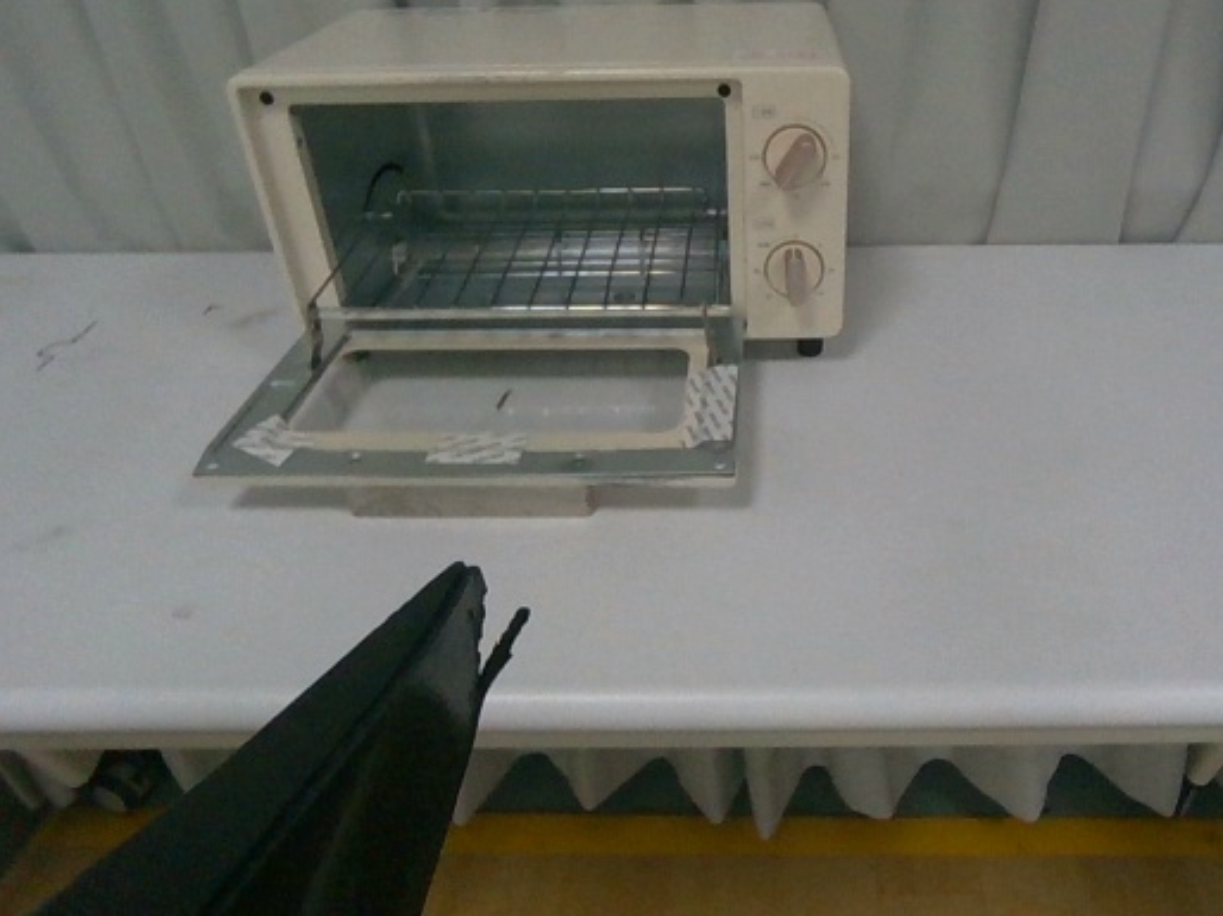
(1) Quick check: width of the oven (cm)?
Solution: 35.0cm
(2) Tell me the distance from the viewpoint to the oven. [cm]
Solution: 74.3cm
